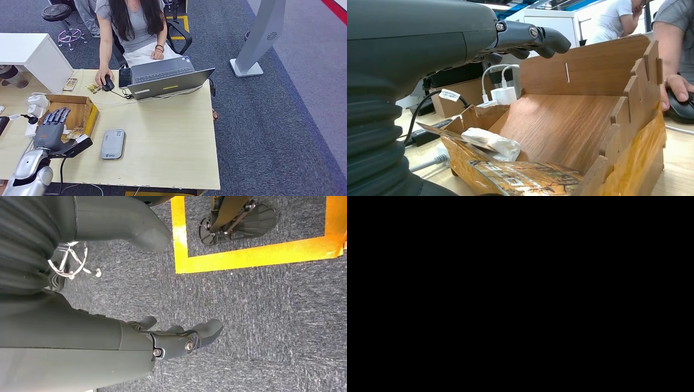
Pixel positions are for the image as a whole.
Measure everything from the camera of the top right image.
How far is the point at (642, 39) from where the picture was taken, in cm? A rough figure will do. around 16 centimeters
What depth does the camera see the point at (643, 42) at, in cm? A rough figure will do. around 16 centimeters
